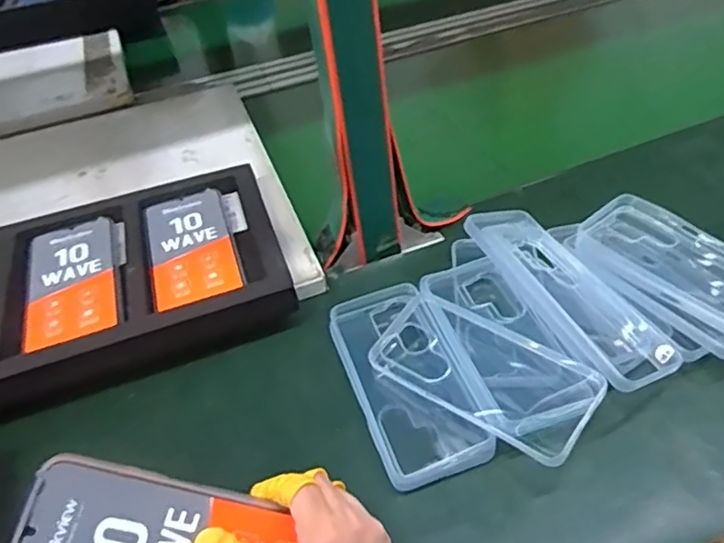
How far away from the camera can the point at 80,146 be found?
0.832 metres

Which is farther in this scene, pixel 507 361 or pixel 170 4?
pixel 170 4

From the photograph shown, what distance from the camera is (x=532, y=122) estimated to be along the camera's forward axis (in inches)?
42.52

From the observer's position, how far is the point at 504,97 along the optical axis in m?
1.053

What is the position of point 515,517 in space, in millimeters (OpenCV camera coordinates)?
(103, 165, 414)

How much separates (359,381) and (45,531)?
9.40 inches

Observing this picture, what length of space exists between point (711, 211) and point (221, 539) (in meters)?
0.563

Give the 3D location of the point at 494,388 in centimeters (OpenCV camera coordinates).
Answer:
(10.5, 9.3, 49.1)

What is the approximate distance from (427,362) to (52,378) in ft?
0.974

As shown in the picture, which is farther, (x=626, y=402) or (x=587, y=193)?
(x=587, y=193)

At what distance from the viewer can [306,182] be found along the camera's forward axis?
2.781 ft

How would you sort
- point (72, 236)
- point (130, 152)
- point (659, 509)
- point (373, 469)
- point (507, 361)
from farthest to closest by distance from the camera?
point (130, 152)
point (72, 236)
point (507, 361)
point (373, 469)
point (659, 509)

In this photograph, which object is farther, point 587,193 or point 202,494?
point 587,193

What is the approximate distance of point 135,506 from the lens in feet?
1.145

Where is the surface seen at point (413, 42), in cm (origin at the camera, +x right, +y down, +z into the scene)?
(8.6, -37.7, 102.7)

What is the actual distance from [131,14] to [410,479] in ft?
3.417

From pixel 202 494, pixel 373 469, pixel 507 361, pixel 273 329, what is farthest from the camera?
pixel 273 329

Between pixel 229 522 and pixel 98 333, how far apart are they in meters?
0.230

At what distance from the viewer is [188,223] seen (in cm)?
63.6

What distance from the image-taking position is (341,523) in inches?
13.80

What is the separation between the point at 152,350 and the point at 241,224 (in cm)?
17.1

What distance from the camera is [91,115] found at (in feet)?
3.038

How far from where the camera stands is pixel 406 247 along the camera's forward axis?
63.5 cm
